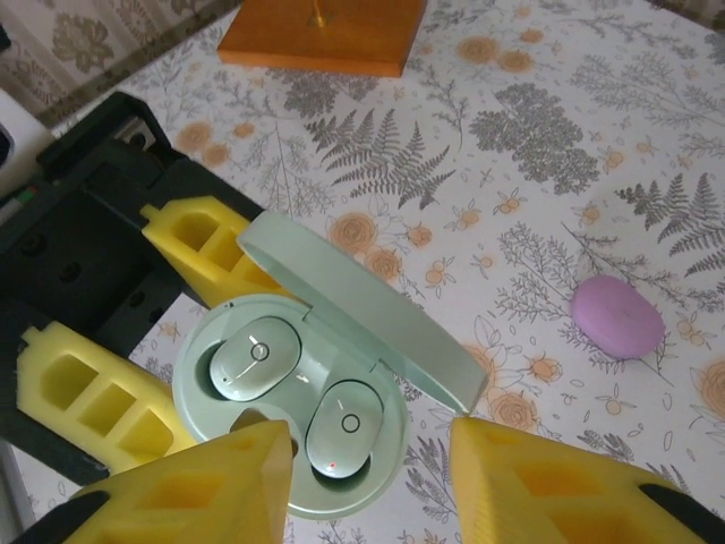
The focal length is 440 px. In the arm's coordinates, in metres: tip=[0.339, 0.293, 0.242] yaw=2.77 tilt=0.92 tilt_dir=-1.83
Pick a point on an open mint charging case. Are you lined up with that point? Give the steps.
Open mint charging case: pixel (340, 300)
Going straight down, the gripper lands at: (375, 443)
Error right in the picture ~ -0.001 m
Error up in the picture ~ 0.022 m
Picture right, in the arm's axes = (cos(yaw), sin(yaw)) = (cos(2.77), sin(2.77)) = (-0.932, 0.363)
Picture up, in the arm's axes = (-sin(yaw), cos(yaw)) = (-0.363, -0.932)
Move = error right * picture right + error up * picture up = -0.001 * (-0.932, 0.363) + 0.022 * (-0.363, -0.932) = (-0.007, -0.021) m
Goal = tip + move = (0.339, 0.293) + (-0.007, -0.021) = (0.332, 0.272) m
Length of the move = sqrt((-0.007)**2 + (-0.021)**2) = 0.022 m
Lined up (within 0.02 m)? 0.022 >= 0.02, so no
